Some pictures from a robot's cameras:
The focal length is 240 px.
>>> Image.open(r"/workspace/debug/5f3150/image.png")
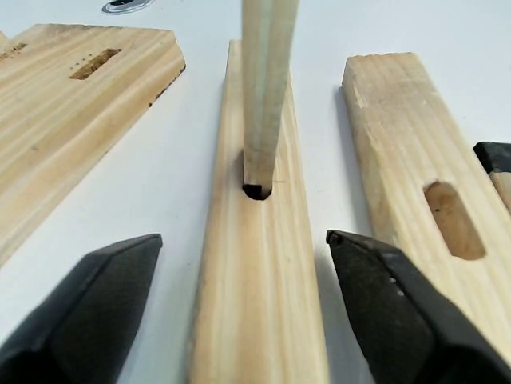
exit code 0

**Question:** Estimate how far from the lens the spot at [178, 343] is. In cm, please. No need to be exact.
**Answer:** About 9 cm from the camera.

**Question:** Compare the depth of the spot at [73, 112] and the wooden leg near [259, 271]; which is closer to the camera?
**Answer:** That would be the wooden leg near [259, 271].

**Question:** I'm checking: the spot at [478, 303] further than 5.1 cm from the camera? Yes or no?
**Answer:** Yes.

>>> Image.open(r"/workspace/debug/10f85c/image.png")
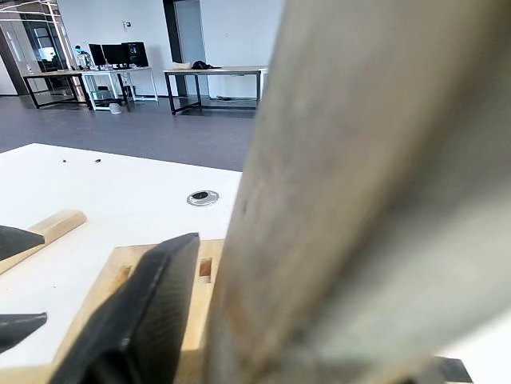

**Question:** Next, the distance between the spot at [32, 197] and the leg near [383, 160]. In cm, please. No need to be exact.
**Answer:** It's about 53 cm.

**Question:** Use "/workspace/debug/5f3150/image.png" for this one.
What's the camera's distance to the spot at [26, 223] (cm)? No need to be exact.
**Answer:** The depth is 12 cm.

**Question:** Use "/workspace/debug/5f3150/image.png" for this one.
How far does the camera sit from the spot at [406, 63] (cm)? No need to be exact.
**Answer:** Close to 16 cm.

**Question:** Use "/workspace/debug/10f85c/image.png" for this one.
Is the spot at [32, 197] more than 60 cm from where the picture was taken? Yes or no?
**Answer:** No.

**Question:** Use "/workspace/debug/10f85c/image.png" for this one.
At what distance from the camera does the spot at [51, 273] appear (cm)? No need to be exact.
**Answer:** Depth: 27 cm.

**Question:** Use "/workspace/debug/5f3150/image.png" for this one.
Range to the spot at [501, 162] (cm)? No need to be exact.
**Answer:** About 11 cm from the camera.

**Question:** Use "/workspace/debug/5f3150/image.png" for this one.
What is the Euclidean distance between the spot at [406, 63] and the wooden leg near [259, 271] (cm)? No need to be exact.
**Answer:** 17 cm or so.

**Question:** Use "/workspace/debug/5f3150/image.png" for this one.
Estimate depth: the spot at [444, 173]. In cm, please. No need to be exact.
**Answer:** Roughly 11 cm.

